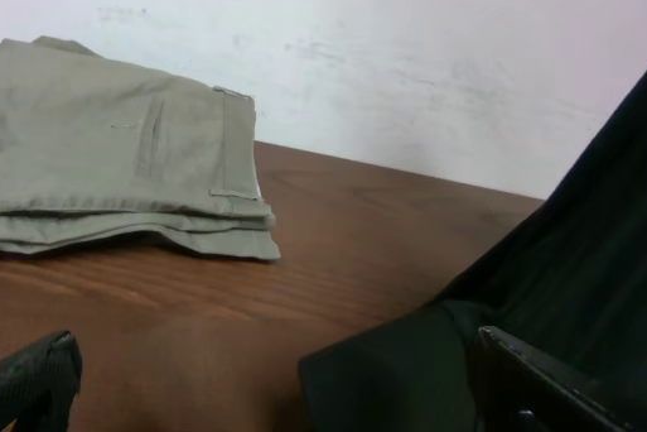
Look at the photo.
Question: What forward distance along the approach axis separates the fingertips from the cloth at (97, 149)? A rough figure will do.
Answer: about 268 mm

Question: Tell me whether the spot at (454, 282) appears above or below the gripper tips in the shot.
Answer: above

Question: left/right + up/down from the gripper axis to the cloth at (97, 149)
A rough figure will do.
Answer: left by 154 mm and down by 40 mm

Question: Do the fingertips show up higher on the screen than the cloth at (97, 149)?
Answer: no

